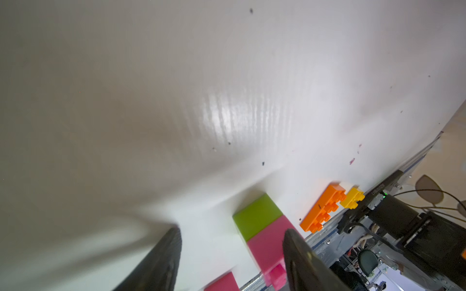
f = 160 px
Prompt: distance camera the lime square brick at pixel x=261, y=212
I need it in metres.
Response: 0.115 m

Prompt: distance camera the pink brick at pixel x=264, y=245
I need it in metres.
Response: 0.102 m

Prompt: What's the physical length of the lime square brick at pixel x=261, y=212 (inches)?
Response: 1.2 in

